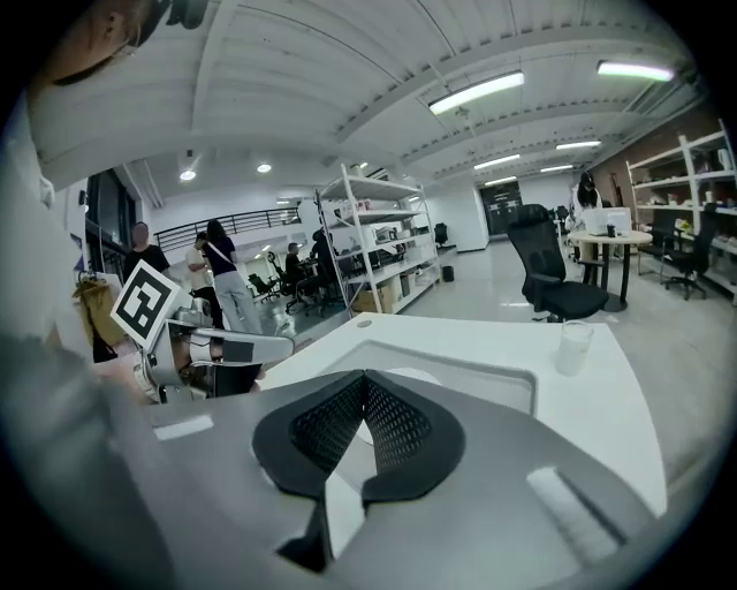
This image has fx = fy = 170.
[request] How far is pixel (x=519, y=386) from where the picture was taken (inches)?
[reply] 7 in
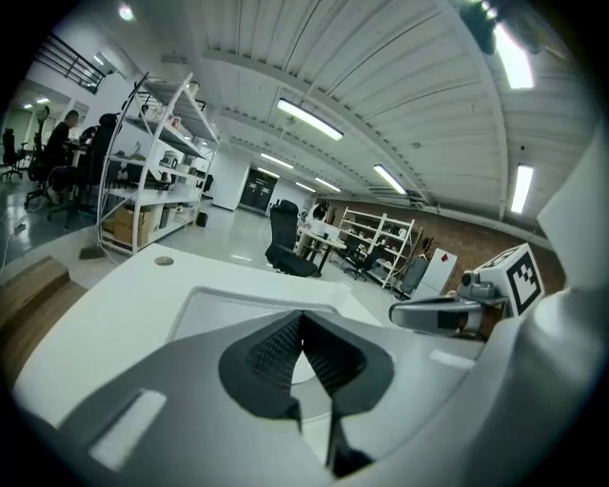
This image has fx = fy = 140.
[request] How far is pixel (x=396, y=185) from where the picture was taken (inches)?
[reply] 105 in
